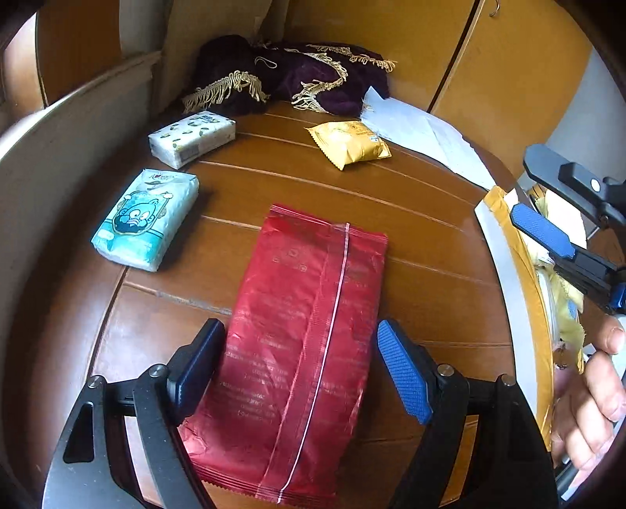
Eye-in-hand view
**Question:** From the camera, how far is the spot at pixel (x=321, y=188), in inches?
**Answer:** About 8.0 in

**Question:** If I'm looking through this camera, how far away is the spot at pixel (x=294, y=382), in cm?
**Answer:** About 9.9 cm

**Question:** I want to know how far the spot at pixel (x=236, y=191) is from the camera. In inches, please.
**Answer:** About 7.1 in

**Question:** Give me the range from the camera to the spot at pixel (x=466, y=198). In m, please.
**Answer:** About 0.268 m

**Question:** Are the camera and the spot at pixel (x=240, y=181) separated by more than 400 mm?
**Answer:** No

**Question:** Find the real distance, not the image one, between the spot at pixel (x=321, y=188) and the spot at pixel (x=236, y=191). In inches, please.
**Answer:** About 2.9 in

